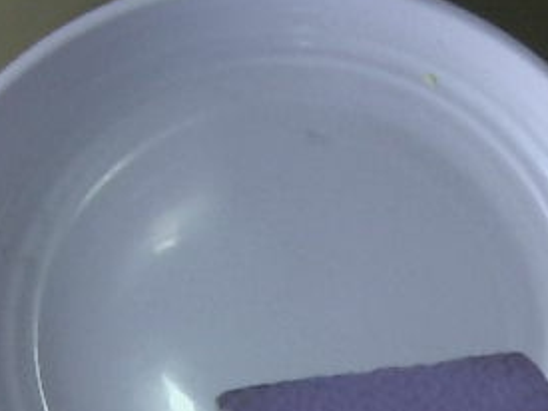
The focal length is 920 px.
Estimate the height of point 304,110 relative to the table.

Its height is 0.000 m.

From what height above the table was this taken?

It's 0.240 m up.

